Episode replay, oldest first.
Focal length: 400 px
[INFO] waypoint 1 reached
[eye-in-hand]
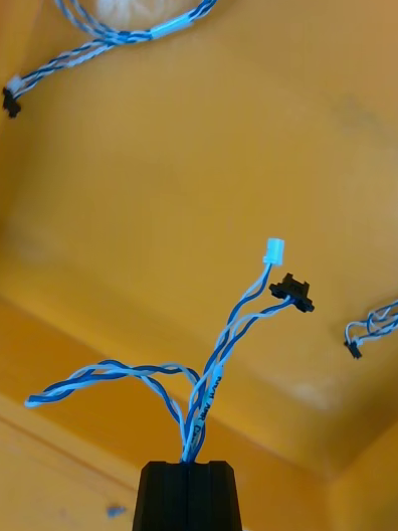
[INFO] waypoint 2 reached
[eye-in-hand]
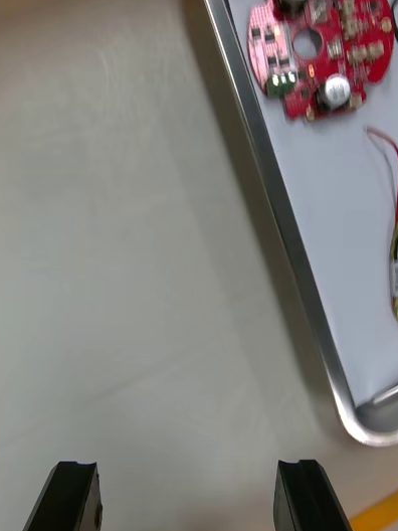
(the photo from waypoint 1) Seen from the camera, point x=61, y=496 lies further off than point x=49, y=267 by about 0.074 m.
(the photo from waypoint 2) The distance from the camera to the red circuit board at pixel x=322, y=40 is 0.249 m.
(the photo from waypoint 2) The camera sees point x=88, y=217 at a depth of 0.235 m.
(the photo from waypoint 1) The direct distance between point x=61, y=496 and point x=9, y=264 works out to 0.207 m.
